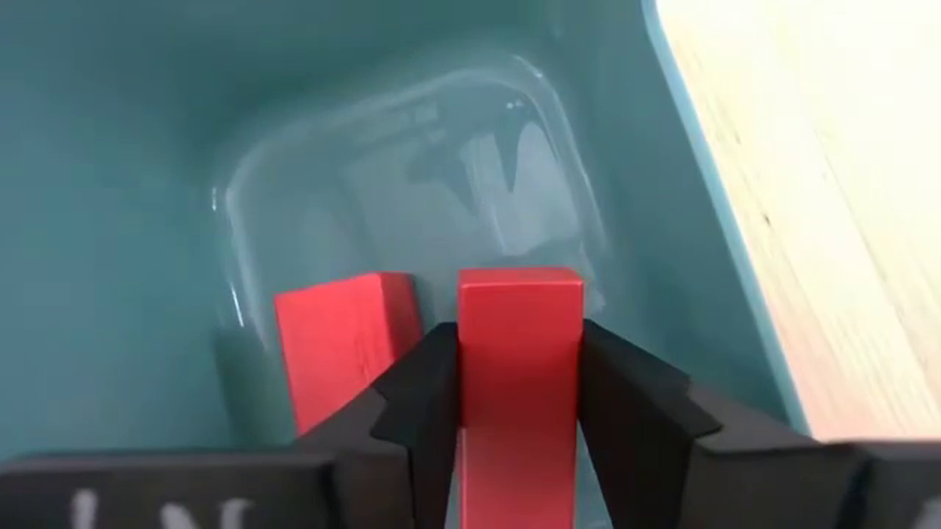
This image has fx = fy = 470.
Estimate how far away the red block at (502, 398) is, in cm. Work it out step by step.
Actual span ~ 2.2 cm
Edges: (462, 398), (575, 398)
Span in pixels = 575 - 462 = 113 px
Depth = focal length * actual span / span in pixels = 470 * 2.2 / 113 = 9.2 cm
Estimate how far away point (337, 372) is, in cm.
11.5
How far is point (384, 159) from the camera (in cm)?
15.1
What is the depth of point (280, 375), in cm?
15.4
